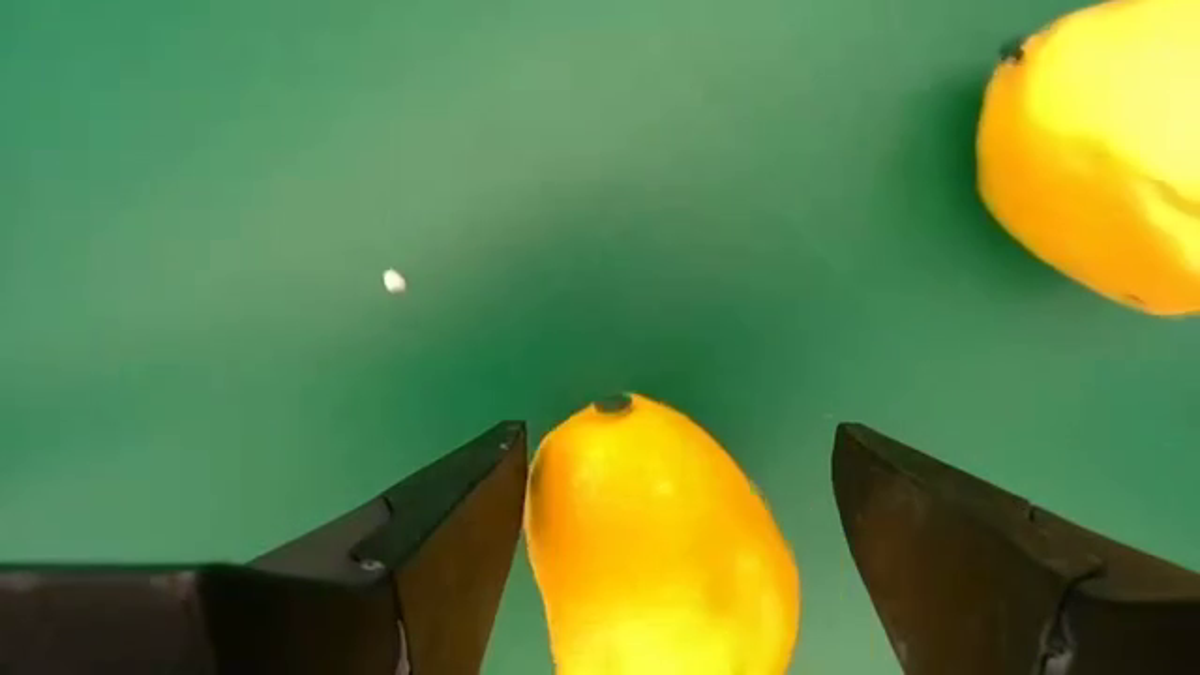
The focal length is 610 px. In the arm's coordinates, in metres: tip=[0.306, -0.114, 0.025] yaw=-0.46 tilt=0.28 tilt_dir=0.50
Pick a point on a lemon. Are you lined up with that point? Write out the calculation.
Lemon: pixel (655, 535)
Going straight down, the gripper lands at: (661, 450)
Offset right in the picture ≈ -0.003 m
Offset up in the picture ≈ -0.012 m
Picture right, in the arm's axes = (cos(yaw), sin(yaw)) = (cos(-0.46), sin(-0.46)) = (0.896, -0.444)
Picture up, in the arm's axes = (-sin(yaw), cos(yaw)) = (0.444, 0.896)
Move = offset right · picture right + offset up · picture up = -0.003 · (0.896, -0.444) + (-0.012) · (0.444, 0.896) = (-0.008, -0.009) m
Goal = tip + move = (0.306, -0.114) + (-0.008, -0.009) = (0.298, -0.123) m
Distance to move = √((-0.008)² + (-0.009)²) = 0.012 m
Lined up (within 0.02 m)? 0.012 < 0.02, so yes
